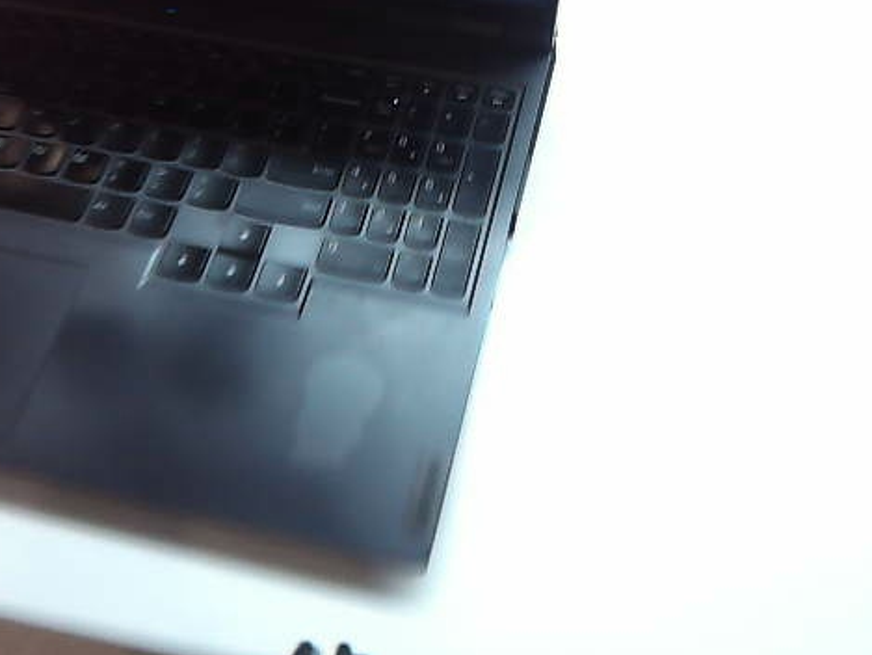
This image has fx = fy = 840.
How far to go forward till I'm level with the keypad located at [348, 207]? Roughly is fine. 10 inches
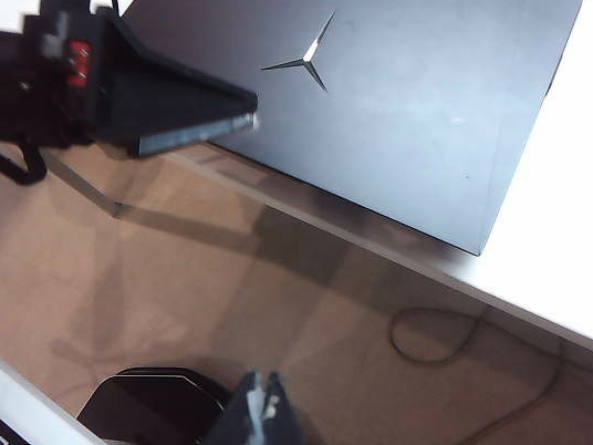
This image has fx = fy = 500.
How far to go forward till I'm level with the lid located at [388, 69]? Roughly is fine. 13 inches
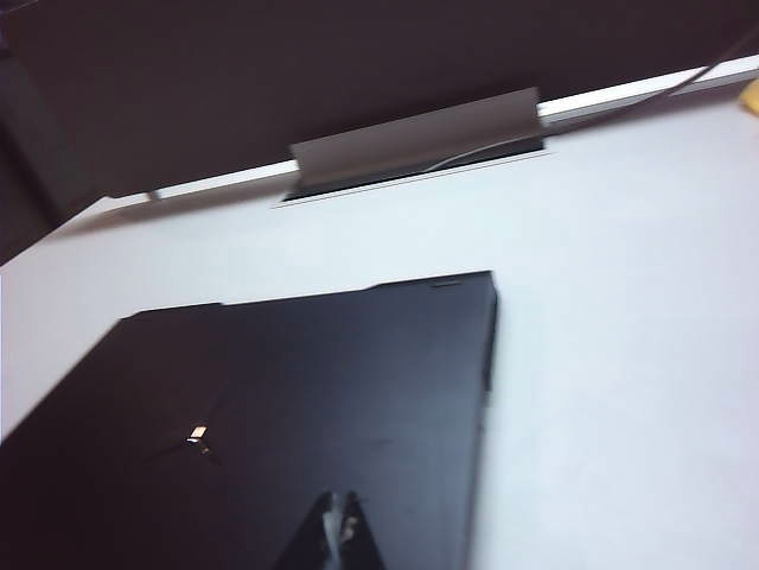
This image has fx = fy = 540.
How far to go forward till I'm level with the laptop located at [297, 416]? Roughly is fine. 7 inches
